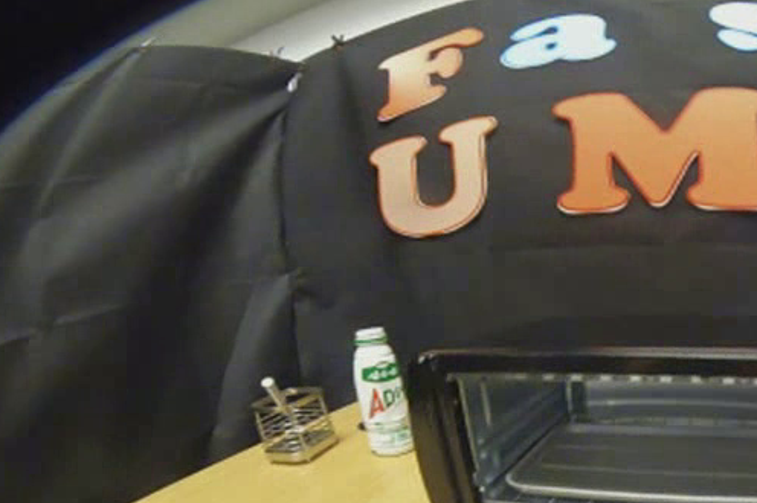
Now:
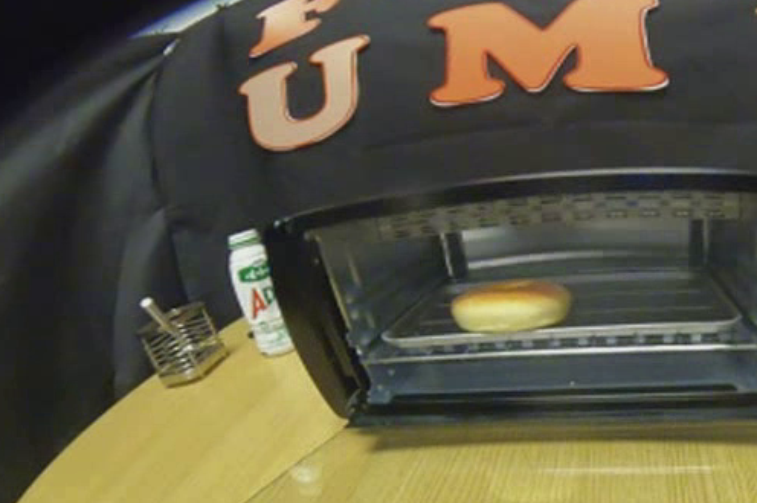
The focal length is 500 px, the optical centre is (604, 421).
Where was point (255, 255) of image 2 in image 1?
[380, 356]
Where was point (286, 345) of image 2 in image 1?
[399, 448]
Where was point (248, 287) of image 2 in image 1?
[369, 386]
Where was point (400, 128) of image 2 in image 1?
[527, 231]
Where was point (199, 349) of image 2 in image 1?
[309, 432]
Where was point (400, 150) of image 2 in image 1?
[526, 255]
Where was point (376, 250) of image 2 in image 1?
[507, 389]
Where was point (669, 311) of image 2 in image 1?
out of view
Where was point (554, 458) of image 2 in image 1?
out of view
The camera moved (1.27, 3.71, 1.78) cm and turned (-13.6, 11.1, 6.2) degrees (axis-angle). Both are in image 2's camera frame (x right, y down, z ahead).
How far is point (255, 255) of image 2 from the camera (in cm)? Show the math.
In image 1: (380, 356)
Lens distortion: too large to triangulate
Estimated depth ~ 50.2 cm
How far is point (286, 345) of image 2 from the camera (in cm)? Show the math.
In image 1: (399, 448)
Lens distortion: too large to triangulate
Estimated depth ~ 54.3 cm
